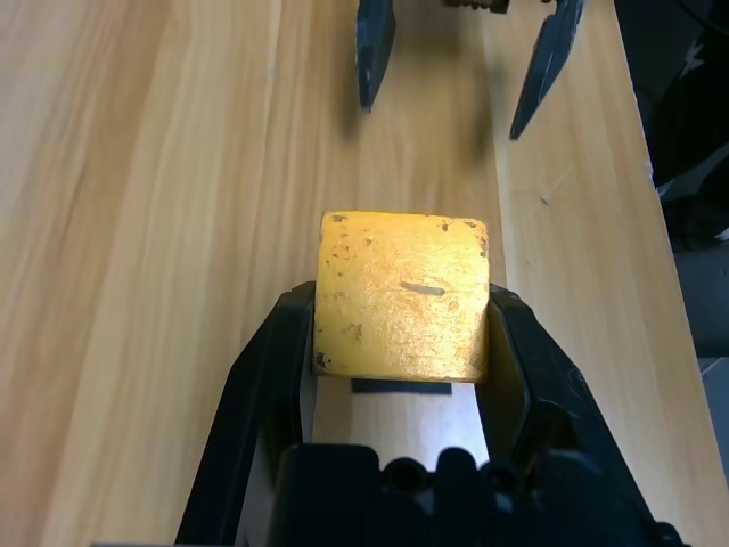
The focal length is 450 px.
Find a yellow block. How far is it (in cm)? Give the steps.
Position in the image: (401, 278)
Opposite edges: (315, 292), (486, 300)
Size in the image = √((486 − 315)² + (300 − 292)²) = 171 px
Physical size ≈ 3.9 cm
Distance from the camera = focal length × physical size / size in the image = 450 × 3.9 / 171 = 10.3 cm
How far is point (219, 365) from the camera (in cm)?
22.4
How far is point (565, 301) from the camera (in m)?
0.231
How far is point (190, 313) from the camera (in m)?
0.235
